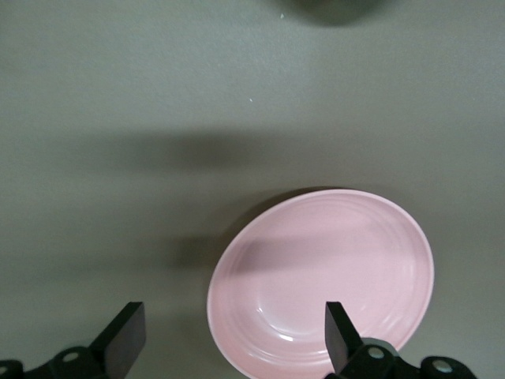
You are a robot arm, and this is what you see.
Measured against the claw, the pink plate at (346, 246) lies right.
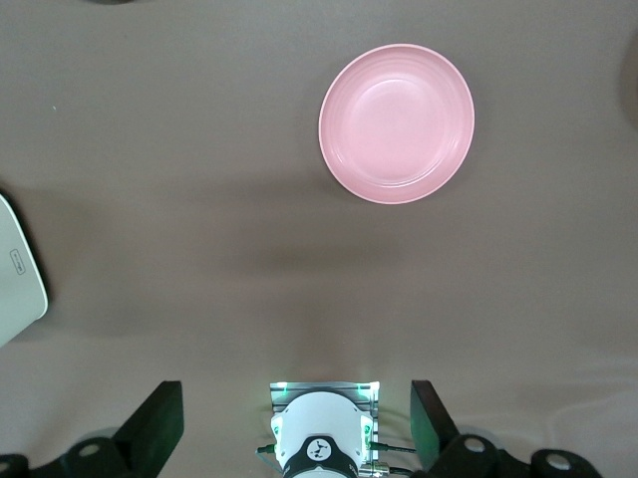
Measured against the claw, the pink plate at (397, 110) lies right.
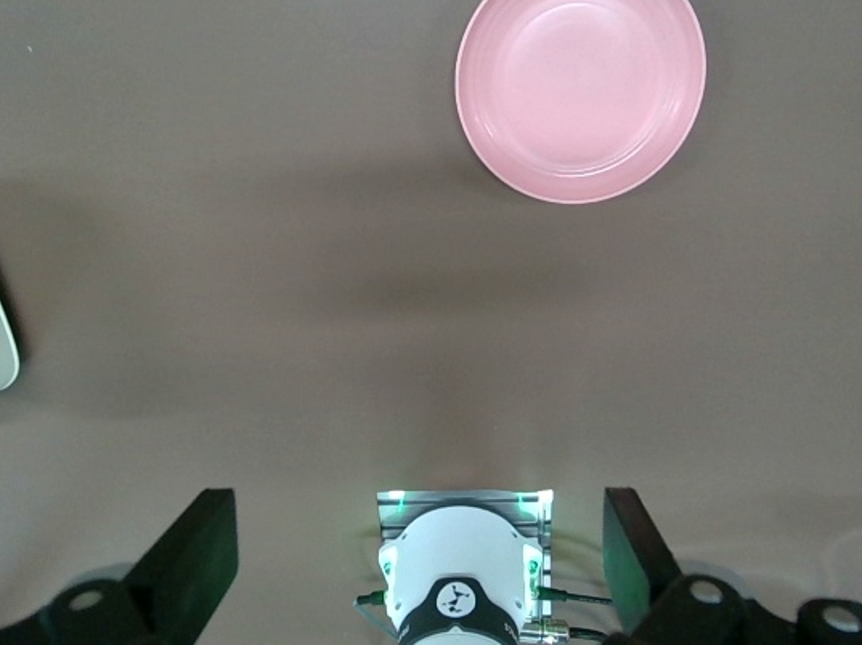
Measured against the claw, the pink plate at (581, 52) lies right.
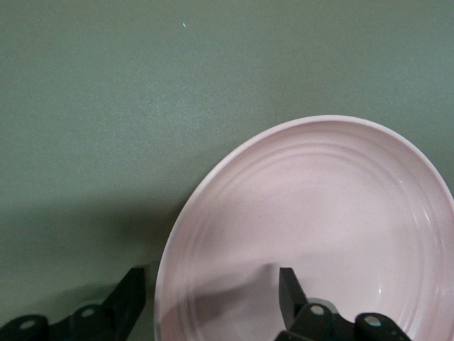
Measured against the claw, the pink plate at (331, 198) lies right.
